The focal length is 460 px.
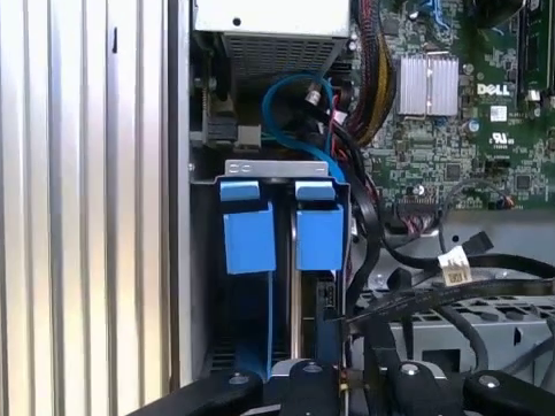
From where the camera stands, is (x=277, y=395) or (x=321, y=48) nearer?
(x=277, y=395)

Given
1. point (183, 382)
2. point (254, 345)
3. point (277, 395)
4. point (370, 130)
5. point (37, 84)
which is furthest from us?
point (37, 84)

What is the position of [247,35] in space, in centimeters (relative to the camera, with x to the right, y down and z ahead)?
(-1.2, -6.9, 18.1)

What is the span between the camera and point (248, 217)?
0.638 feet

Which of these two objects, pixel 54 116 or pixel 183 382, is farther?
pixel 54 116

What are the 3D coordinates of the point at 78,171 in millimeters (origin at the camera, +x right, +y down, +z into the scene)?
(-144, -27, 342)

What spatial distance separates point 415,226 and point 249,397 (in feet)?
0.818

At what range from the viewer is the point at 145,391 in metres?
0.358

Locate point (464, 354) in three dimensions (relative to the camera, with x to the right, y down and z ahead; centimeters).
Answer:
(11.2, 8.8, 26.4)

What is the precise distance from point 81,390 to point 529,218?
0.374 m

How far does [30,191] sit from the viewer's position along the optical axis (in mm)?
341

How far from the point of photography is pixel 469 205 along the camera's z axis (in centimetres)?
33.7

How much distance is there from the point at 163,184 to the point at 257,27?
0.192 metres

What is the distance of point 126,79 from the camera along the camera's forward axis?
340 millimetres

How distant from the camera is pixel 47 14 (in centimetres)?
33.3

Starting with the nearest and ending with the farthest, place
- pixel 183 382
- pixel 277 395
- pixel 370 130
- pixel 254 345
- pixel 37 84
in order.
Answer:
pixel 277 395 < pixel 183 382 < pixel 370 130 < pixel 254 345 < pixel 37 84

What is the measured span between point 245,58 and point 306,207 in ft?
0.258

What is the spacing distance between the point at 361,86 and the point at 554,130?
181 mm

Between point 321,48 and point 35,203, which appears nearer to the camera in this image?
point 321,48

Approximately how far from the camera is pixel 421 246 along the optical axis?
0.348 m

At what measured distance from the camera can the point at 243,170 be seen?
0.193 meters

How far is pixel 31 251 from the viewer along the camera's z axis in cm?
34.4

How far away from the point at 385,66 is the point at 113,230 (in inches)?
8.96
